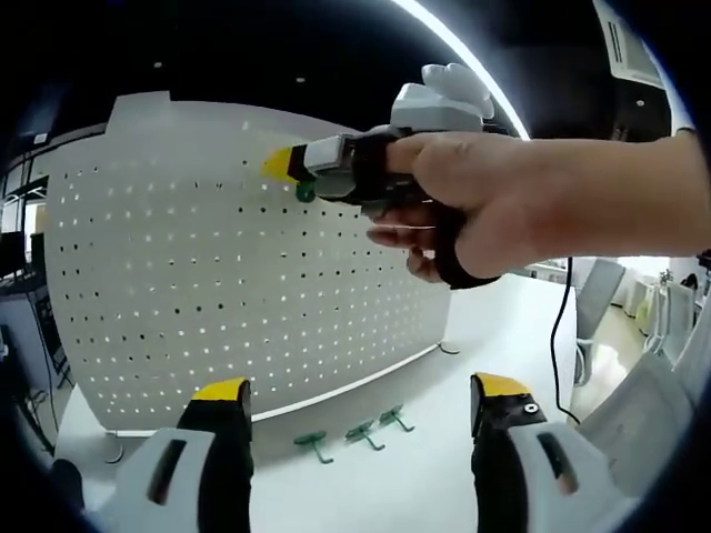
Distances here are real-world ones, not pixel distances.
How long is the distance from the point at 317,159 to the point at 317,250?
0.156 meters

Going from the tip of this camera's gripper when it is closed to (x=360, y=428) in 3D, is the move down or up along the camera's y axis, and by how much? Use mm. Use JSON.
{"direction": "down", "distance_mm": 160}

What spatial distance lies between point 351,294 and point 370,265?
0.169 feet

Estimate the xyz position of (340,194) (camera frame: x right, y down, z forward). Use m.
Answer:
(-0.013, -0.057, 0.168)

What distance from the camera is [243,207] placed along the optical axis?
0.223 m

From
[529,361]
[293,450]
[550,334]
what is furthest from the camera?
[550,334]

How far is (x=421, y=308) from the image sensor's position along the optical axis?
45.4cm

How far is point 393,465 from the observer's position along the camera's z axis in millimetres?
210

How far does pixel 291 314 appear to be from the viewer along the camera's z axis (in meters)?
0.282

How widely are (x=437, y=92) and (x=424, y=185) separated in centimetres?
8.2

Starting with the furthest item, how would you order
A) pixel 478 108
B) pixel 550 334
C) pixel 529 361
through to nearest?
1. pixel 550 334
2. pixel 529 361
3. pixel 478 108

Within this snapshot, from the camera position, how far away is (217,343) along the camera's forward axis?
22.6 cm

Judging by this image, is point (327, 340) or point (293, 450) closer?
point (293, 450)

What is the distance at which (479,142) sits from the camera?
3.63 inches

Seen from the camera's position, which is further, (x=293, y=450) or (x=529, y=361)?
(x=529, y=361)

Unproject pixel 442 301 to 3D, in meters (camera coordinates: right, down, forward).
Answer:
(0.191, 0.068, 0.507)

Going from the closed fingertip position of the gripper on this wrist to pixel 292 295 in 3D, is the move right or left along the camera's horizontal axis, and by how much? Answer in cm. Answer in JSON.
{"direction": "left", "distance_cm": 7.8}

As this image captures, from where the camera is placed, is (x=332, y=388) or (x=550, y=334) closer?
(x=332, y=388)

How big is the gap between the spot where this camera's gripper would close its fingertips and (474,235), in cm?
9.4

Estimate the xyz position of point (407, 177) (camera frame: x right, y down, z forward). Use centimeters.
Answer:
(3.1, -6.1, 14.1)

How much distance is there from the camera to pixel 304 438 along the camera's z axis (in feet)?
0.781

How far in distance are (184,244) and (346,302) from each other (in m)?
0.224

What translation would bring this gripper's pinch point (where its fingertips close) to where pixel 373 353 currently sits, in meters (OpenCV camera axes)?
(0.029, 0.092, 0.266)

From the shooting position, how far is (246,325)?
246 mm

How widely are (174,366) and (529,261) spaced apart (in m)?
0.333

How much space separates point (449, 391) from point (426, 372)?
0.072 meters

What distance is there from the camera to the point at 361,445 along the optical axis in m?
0.245
